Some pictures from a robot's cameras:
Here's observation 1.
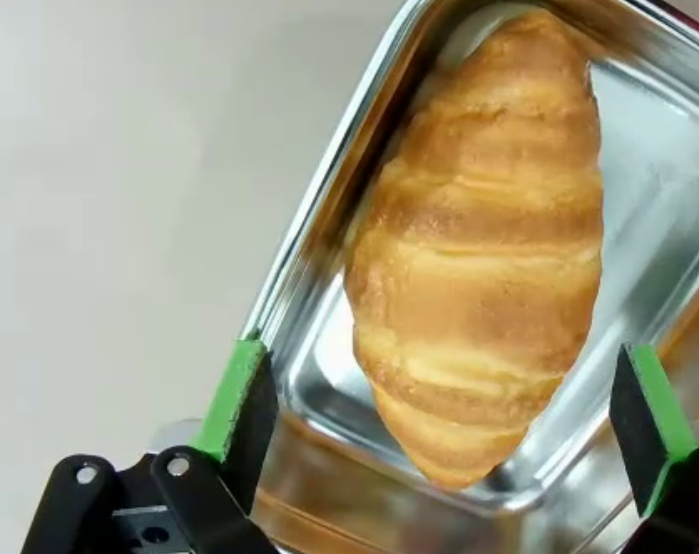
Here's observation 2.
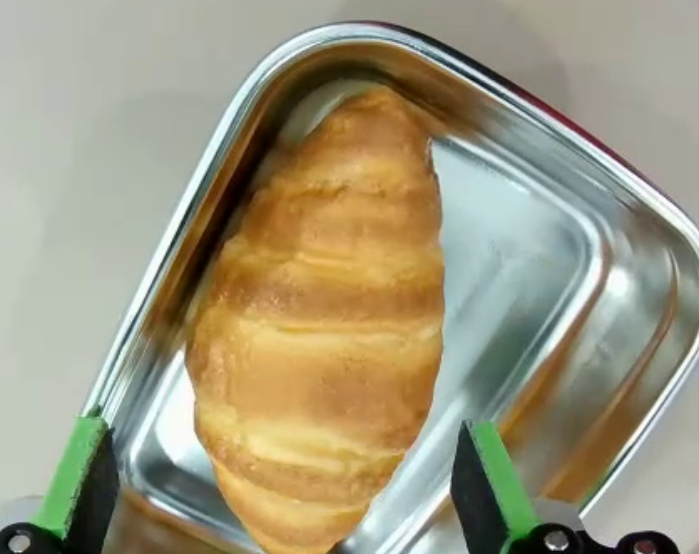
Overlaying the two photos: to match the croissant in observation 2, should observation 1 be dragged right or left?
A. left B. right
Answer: A
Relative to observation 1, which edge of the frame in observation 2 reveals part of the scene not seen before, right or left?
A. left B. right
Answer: B
